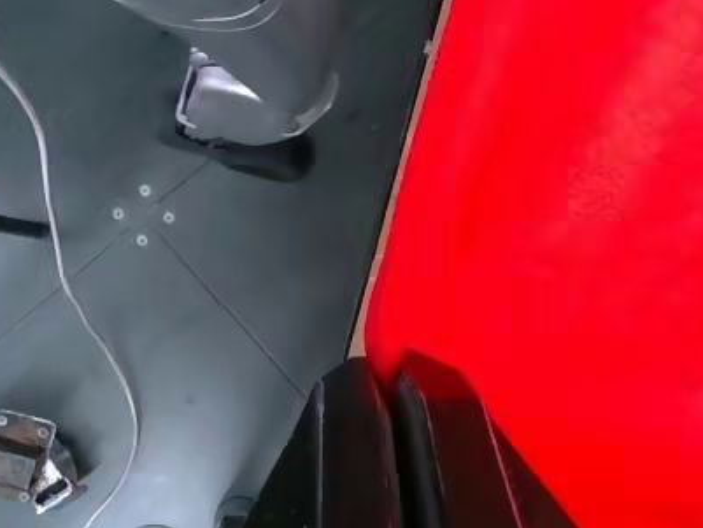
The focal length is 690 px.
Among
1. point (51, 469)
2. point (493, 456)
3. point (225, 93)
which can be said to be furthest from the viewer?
point (51, 469)

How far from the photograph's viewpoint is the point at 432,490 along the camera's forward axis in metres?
0.066

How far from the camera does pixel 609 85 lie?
0.112m

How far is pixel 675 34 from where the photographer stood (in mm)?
113

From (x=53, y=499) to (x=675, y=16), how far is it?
853mm

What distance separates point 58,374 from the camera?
2.716 ft

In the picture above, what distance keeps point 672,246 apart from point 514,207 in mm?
28

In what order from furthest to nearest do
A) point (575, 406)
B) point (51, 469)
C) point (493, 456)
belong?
1. point (51, 469)
2. point (575, 406)
3. point (493, 456)

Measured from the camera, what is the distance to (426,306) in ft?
0.311

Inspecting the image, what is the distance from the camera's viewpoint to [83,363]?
0.830 m

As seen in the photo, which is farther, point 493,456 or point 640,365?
point 640,365

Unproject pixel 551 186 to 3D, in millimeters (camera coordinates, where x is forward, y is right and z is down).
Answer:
(112, 32, -12)

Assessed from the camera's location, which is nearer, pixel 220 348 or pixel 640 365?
pixel 640 365

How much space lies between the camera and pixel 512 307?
0.111m

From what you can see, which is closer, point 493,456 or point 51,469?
point 493,456

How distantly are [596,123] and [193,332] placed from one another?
30.44 inches

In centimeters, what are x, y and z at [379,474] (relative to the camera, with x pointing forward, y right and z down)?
(6.8, 0.3, 2.1)

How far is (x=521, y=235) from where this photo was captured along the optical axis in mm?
111

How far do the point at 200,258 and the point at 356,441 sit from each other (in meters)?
0.796

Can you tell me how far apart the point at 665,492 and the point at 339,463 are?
0.233ft

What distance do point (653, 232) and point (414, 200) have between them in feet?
0.146

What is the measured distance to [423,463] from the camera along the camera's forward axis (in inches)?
2.74

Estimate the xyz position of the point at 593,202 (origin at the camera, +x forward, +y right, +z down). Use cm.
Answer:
(11.2, 3.9, -1.0)
